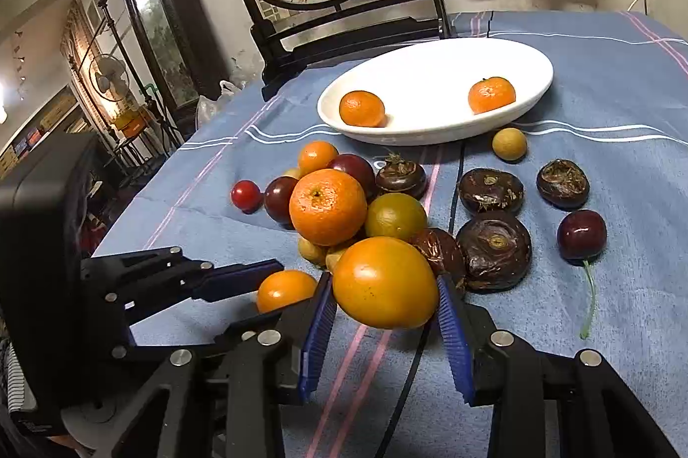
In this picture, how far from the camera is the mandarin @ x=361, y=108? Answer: 27.1 cm
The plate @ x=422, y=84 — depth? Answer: 35.1 cm
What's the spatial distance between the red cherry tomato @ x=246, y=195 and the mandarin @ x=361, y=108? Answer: 13.4 cm
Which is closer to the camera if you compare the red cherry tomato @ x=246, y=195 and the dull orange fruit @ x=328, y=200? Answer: the dull orange fruit
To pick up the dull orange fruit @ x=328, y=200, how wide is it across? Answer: 4.4 cm
